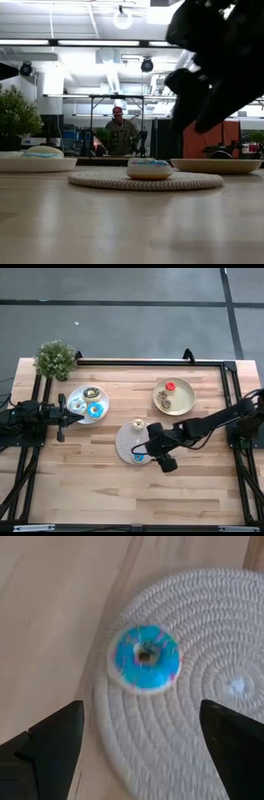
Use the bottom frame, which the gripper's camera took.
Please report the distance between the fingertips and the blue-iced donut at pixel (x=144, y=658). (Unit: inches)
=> roughly 1.9 in
